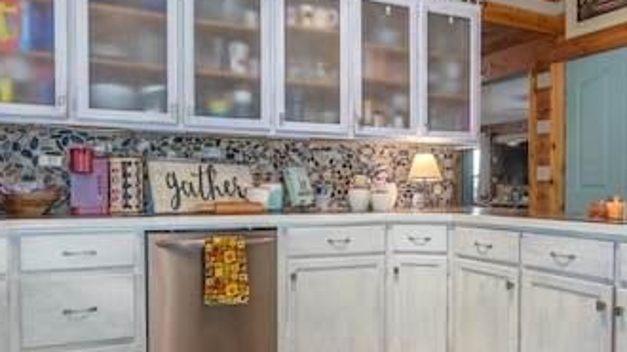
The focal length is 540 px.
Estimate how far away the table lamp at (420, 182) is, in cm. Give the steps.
Edges: (415, 154), (424, 206)
Physical size ≈ 32.0 cm
Size in pixels = sqrt((424 - 415)^2 + (206 - 154)^2) = 53 px
Depth = focal length * physical size / size in pixels = 540 * 32.0 / 53 = 326.0 cm
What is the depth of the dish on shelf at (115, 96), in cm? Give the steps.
Edges: (89, 94), (136, 98)
Physical size ≈ 21.9 cm
Size in pixels = sqrt((136 - 89)^2 + (98 - 94)^2) = 47 px
Depth = focal length * physical size / size in pixels = 540 * 21.9 / 47 = 251.6 cm
